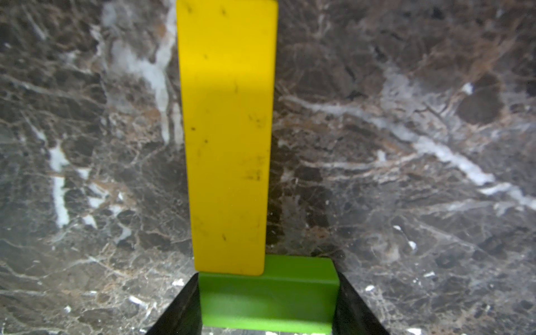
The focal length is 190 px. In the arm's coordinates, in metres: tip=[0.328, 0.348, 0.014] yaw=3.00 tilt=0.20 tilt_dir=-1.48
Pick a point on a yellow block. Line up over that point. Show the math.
Yellow block: pixel (227, 30)
Where the gripper would land: (266, 278)
Gap right in the image ≈ -0.012 m
Gap up in the image ≈ 0.096 m
Image right, in the arm's axes = (cos(yaw), sin(yaw)) = (cos(3.00), sin(3.00)) = (-0.990, 0.141)
Image up, in the arm's axes = (-sin(yaw), cos(yaw)) = (-0.141, -0.990)
Move = gap right × image right + gap up × image up = -0.012 × (-0.990, 0.141) + 0.096 × (-0.141, -0.990) = (-0.002, -0.097) m
Goal = tip + move = (0.328, 0.348) + (-0.002, -0.097) = (0.326, 0.251) m
Length of the move = √((-0.002)² + (-0.097)²) = 0.097 m
Lined up before moving (within 0.02 m)? 0.097 ≥ 0.02, so no
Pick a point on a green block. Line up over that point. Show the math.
Green block: pixel (283, 300)
Where the gripper would land: (266, 278)
Gap right in the image ≈ 0.008 m
Gap up in the image ≈ 0.002 m
Image right, in the arm's axes = (cos(yaw), sin(yaw)) = (cos(3.00), sin(3.00)) = (-0.990, 0.141)
Image up, in the arm's axes = (-sin(yaw), cos(yaw)) = (-0.141, -0.990)
Move = gap right × image right + gap up × image up = 0.008 × (-0.990, 0.141) + 0.002 × (-0.141, -0.990) = (-0.008, -0.001) m
Goal = tip + move = (0.328, 0.348) + (-0.008, -0.001) = (0.320, 0.347) m
Length of the move = √((-0.008)² + (-0.001)²) = 0.008 m
Lined up before moving (within 0.02 m)? 0.008 < 0.02, so yes
